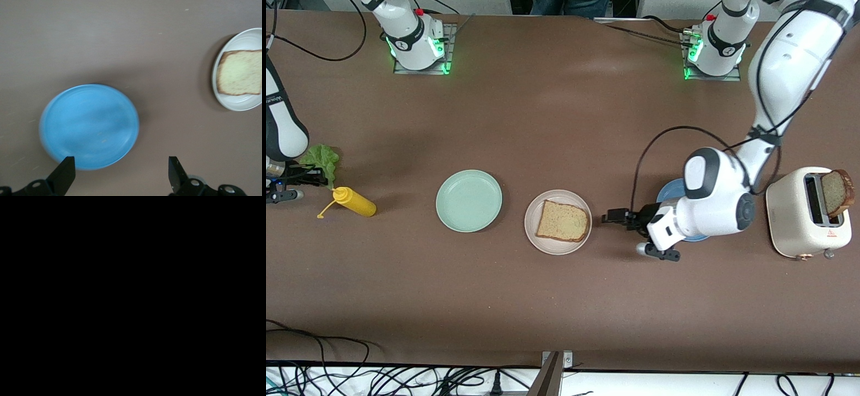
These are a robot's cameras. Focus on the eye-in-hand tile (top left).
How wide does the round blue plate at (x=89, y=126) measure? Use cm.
About 21.9 centimeters.
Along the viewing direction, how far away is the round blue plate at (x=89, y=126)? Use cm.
About 35.5 centimeters.
